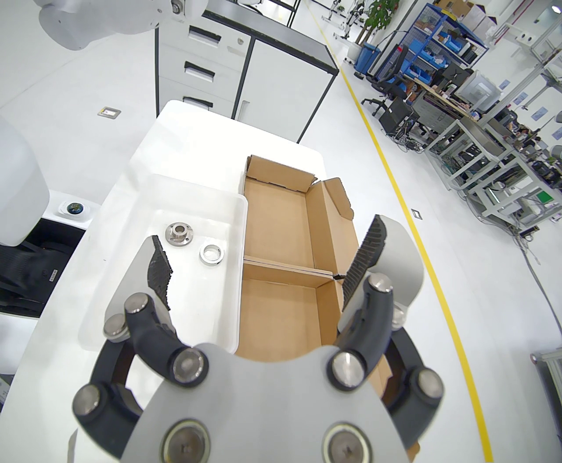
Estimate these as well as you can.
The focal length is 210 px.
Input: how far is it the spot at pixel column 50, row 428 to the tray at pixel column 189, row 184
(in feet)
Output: approximately 1.4 feet
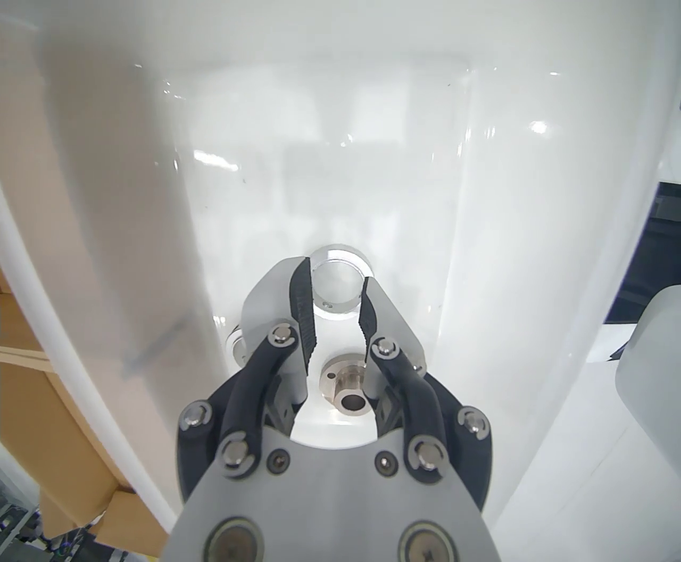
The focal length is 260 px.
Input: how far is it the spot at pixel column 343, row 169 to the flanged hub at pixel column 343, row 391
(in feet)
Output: approximately 0.5 feet
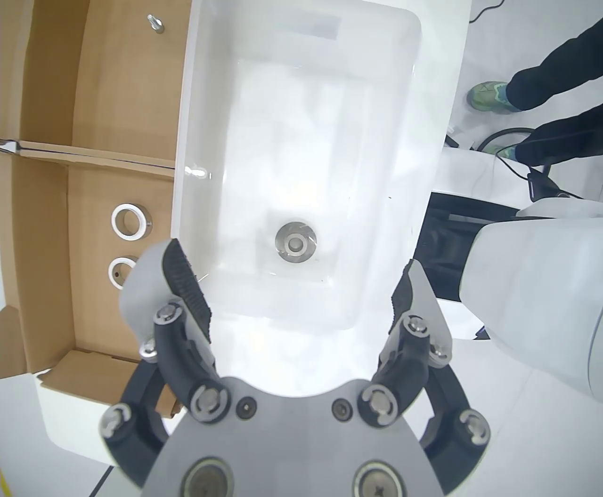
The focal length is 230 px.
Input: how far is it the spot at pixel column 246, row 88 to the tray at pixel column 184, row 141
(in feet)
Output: approximately 0.4 feet
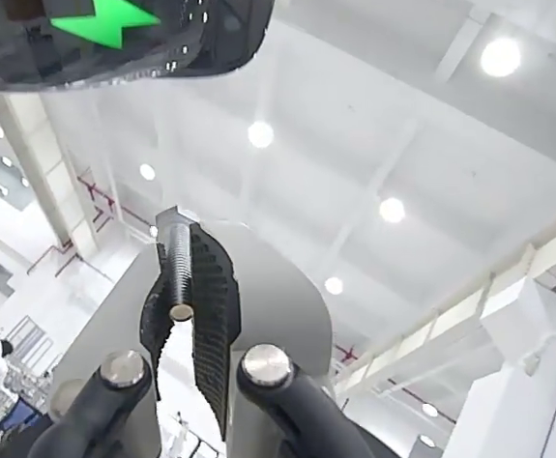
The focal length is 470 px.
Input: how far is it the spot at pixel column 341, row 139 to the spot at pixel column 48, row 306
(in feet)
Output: approximately 18.2 feet
